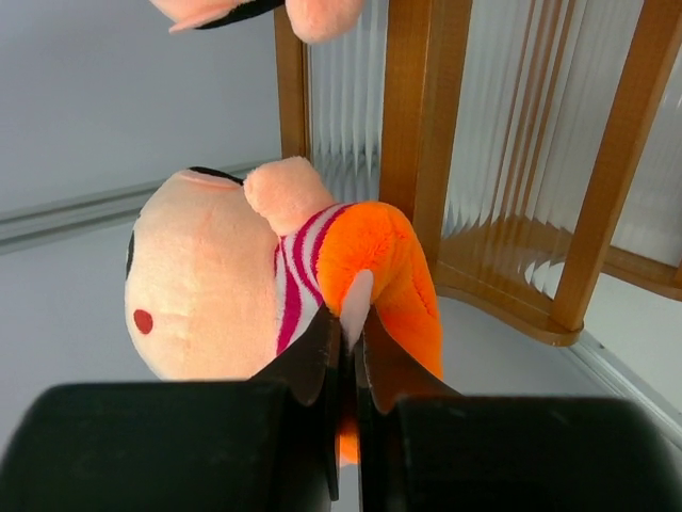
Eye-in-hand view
Let me know the depth of the spot at (380, 78).
(a) 32.6 centimeters
(b) 17.4 centimeters
b
Where along the depth axis is the spot at (488, 171), counting from the camera?
(a) 44.9 centimeters
(b) 91.1 centimeters
(c) 22.1 centimeters
(d) 10.9 centimeters
a
Report the depth value at the spot at (544, 115).
(a) 40.0 centimeters
(b) 22.4 centimeters
(c) 126.9 centimeters
(d) 71.2 centimeters
a
Now find how far the spot at (26, 287) is from the spot at (55, 213).
(a) 34.8 centimeters
(b) 8.8 centimeters
(c) 17.5 centimeters
b
i need the depth for the spot at (548, 304)
(a) 56.1 centimeters
(b) 29.7 centimeters
(c) 105.8 centimeters
b
